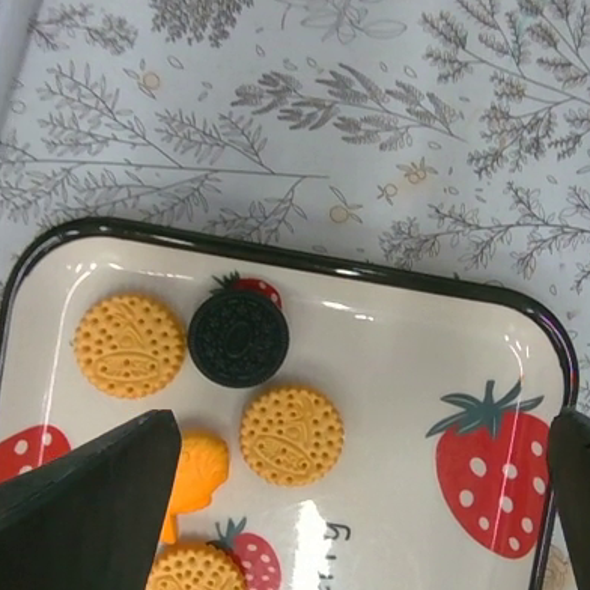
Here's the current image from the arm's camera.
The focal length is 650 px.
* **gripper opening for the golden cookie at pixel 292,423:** 1.9 inches
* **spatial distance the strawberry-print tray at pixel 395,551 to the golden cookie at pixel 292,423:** 3.3 inches
